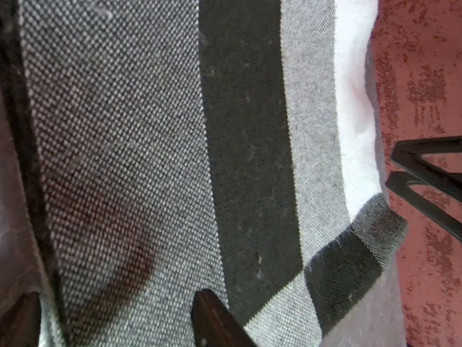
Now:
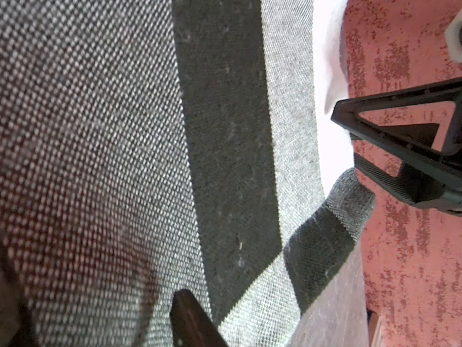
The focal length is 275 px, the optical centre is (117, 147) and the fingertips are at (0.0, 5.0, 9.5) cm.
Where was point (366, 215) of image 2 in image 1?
[396, 242]
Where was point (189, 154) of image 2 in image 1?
[211, 172]
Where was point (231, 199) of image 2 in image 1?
[251, 215]
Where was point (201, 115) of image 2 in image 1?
[223, 138]
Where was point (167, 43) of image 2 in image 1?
[193, 77]
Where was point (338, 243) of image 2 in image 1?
[364, 268]
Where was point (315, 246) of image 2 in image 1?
[338, 268]
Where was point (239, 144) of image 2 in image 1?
[259, 166]
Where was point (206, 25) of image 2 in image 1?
[228, 61]
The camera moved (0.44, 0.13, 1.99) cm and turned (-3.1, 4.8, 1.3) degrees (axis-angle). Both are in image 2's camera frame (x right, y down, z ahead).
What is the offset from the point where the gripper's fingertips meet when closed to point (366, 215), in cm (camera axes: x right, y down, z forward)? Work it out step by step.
In image 1: (396, 242)
Lens distortion: small
Corrected for the turn = (396, 242) rotated by (3.1, -4.8, -1.3) degrees = (351, 214)
Disparity in x = 351 - 366 = -15 px
Pixels from centre = 351 - 117 = 234 px
Depth = (focal length · move right - pixels from centre · move ahead) / disparity = (275 · 0.44 - 234 · 1.99) / (-15) = (121 - 465.66) / (-15) = -344.66 / (-15) = 23.0 cm
Right of the camera ≈ 21.0 cm
Down from the camera ≈ 5.3 cm
Offset = (right, down, depth) - fingertips = (21.0, 5.3, 23.0) - (0.0, 5.0, 9.5) = (21.0, 0.3, 13.5) cm
Would the fingertips close on that exact spot? no
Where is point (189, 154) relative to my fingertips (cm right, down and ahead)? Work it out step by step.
In image 1: (211, 172)
Lens distortion: small
Corrected for the turn = (211, 172) rotated by (3.1, -4.8, -1.3) degrees = (186, 155)
Disparity in x = 186 - 189 = -3 px, too small to triangulate
Estimated depth ≈ 11.0 cm
Right of the camera = (x - centre x) · depth / focal length = (189 - 117) · 11.0 / 275 = 2.9 cm
Down from the camera = (y - centre y) · depth / focal length = (154 - 147) · 11.0 / 275 = 0.3 cm
Offset = (right, down, depth) - fingertips = (2.9, 0.3, 11.0) - (0.0, 5.0, 9.5) = (2.9, -4.7, 1.5) cm
Would the fingertips close on that exact spot? no
